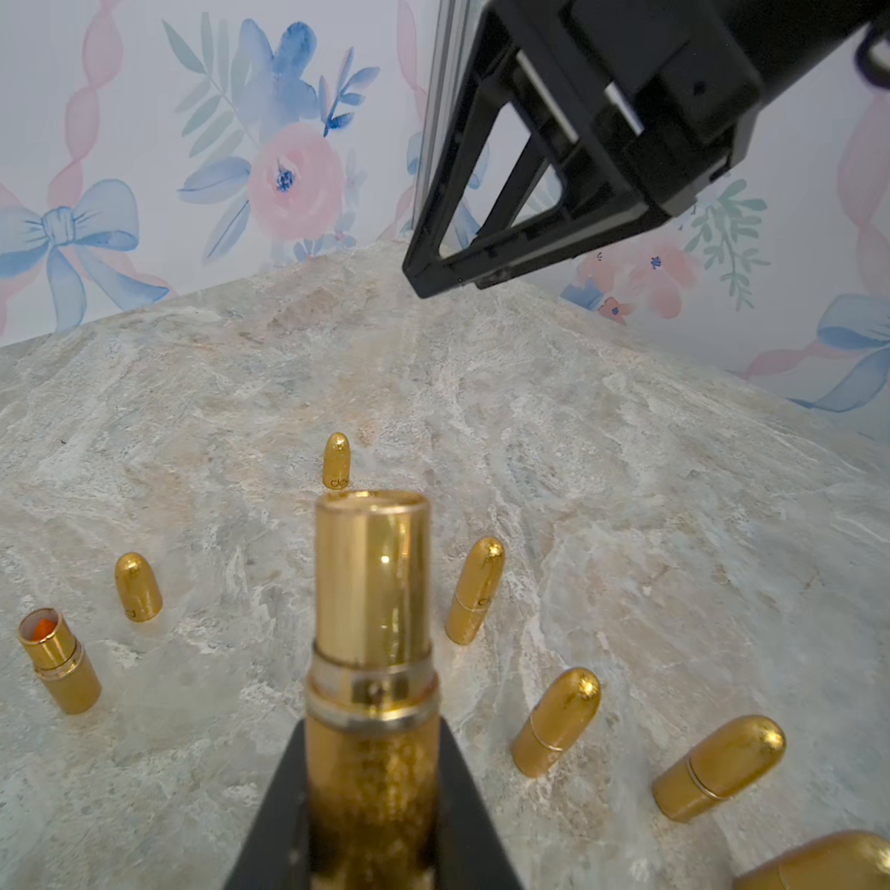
What is the projected distance from the fingertips to the uncapped lipstick at (60, 662) along the approach direction?
A) 27 millimetres
B) 40 millimetres
C) 60 millimetres
D) 90 millimetres
D
lateral delta fingertips to the uncapped lipstick at (60, 662)
A) left 133 millimetres
B) right 133 millimetres
A
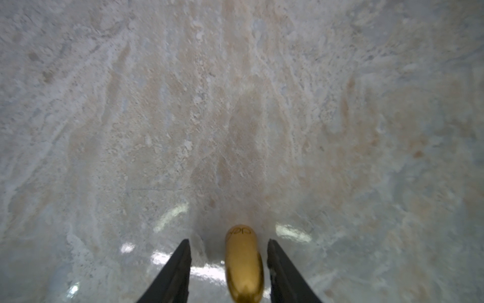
lateral delta fingertips to the cap at (244, 262)
right 5 millimetres
